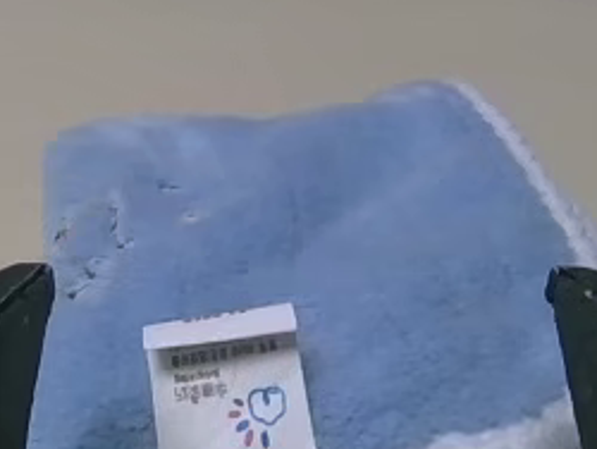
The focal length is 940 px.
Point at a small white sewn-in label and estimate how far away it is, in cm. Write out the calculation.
Location: (228, 383)
Opposite edges: (157, 411), (303, 390)
Size in pixels = sqrt((303 - 157)**2 + (411 - 390)**2) = 148 px
Real size ~ 2.4 cm
Depth = focal length * real size / size in pixels = 940 * 2.4 / 148 = 15.2 cm
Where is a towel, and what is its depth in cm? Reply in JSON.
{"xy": [397, 216], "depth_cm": 17.3}
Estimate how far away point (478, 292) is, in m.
0.160
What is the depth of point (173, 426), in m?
0.151
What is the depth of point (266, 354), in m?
0.152
